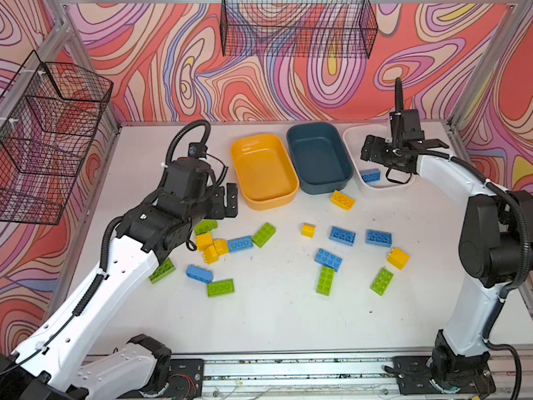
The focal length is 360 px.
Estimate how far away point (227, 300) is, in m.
0.871
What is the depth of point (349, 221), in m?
0.996
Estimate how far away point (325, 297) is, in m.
0.857
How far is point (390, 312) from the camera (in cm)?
84.0
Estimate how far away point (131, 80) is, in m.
1.151
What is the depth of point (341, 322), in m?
0.823
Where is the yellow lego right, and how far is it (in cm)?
(397, 258), 90.9 cm
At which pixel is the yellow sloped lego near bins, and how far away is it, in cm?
(341, 199), 102.5 cm
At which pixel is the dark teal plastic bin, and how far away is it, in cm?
(322, 151), 114.3 cm
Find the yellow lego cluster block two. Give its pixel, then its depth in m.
(219, 247), 0.918 m
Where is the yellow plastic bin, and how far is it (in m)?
(268, 175), 1.101 m
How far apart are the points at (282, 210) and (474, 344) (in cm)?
54.0
